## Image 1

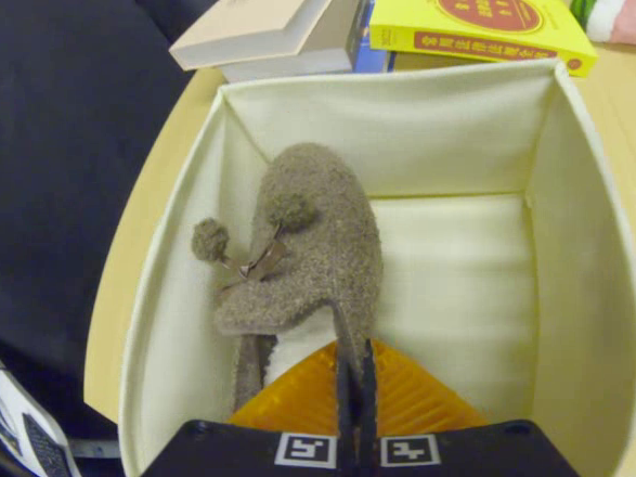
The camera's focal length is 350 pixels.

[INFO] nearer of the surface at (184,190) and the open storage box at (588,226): The open storage box at (588,226).
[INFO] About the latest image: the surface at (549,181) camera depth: 6.5 inches.
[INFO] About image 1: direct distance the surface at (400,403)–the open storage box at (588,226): 4.3 inches.
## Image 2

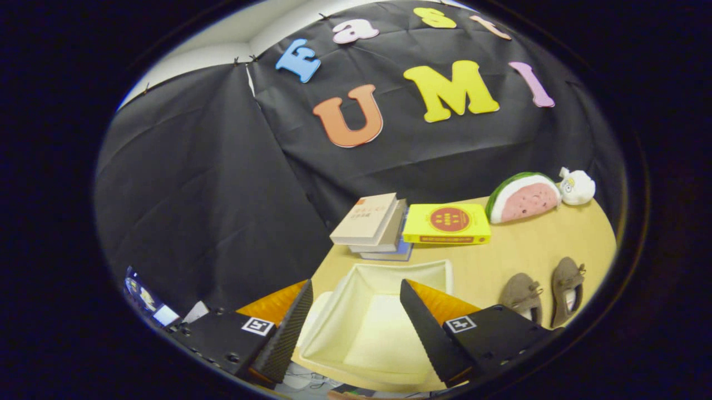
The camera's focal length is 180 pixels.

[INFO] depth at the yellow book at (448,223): 20.2 inches.
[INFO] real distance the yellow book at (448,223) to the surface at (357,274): 13.3 inches.
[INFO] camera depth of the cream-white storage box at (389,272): 12.6 inches.
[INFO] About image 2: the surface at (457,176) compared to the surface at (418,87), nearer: The surface at (418,87).
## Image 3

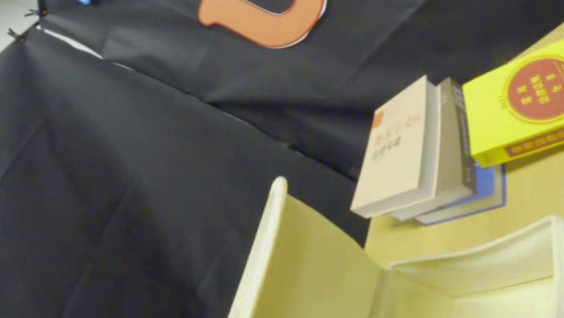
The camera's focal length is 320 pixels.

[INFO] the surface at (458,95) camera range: 21.4 inches.
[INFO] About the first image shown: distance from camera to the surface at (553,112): 5.3 inches.
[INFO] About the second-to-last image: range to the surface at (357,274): 13.7 inches.
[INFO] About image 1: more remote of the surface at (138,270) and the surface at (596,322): The surface at (138,270).
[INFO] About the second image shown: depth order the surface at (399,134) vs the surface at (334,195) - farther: The surface at (334,195).
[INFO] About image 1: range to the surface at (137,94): 27.5 inches.
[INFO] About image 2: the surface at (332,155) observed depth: 35.5 inches.
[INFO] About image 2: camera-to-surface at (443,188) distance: 31.2 inches.
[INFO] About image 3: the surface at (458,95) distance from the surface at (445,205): 9.9 inches.
